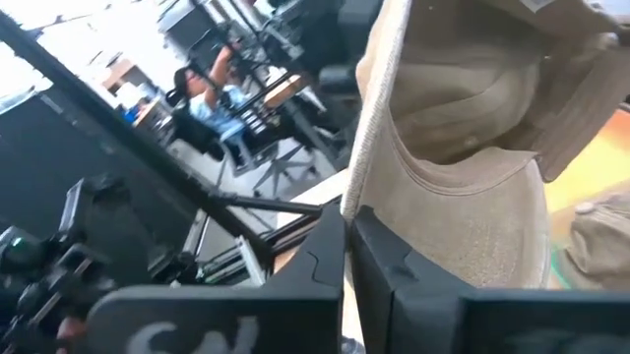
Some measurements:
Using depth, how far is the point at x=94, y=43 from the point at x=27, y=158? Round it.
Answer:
7 feet
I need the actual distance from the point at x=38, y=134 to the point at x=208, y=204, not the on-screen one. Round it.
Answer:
8 feet
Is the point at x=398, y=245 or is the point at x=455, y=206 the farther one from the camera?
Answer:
the point at x=455, y=206
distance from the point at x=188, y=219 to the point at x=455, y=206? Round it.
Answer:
10 feet
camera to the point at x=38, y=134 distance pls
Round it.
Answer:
7 feet
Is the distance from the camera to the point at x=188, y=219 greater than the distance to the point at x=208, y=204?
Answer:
yes
